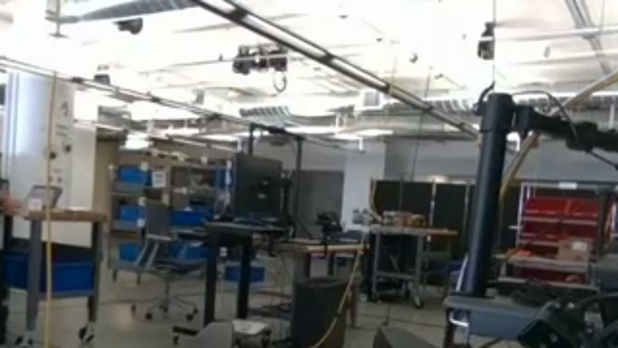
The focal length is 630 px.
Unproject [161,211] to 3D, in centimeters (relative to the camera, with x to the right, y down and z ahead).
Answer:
(-130.5, 33.1, 541.1)

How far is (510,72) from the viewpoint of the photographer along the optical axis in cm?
582.5

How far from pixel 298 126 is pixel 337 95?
44.9 cm

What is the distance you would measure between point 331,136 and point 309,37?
36.21 inches

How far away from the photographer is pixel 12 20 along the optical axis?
5223mm

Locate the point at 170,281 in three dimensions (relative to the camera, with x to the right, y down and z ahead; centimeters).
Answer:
(-126.9, 97.8, 558.0)

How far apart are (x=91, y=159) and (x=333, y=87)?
2.266m

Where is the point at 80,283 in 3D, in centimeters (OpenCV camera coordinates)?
(-152.7, 72.2, 399.9)

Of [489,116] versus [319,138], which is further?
[319,138]

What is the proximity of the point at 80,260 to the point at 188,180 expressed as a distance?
1.716 metres

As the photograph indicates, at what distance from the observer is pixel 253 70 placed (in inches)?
227.19

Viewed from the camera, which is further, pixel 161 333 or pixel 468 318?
pixel 161 333

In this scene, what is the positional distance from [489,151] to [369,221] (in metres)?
4.485

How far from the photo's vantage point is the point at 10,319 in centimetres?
414.9

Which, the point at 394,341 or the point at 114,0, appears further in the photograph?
the point at 114,0

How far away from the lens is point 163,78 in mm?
5705

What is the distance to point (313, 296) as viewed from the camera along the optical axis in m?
4.788

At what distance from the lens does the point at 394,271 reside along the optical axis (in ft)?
19.692

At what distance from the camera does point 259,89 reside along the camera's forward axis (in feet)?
19.182

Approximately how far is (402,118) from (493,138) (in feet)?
15.789

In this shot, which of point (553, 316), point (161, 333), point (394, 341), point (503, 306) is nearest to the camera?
point (394, 341)

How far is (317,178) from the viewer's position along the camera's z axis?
5.920m

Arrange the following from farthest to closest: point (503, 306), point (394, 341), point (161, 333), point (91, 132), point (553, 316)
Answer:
1. point (91, 132)
2. point (161, 333)
3. point (503, 306)
4. point (553, 316)
5. point (394, 341)
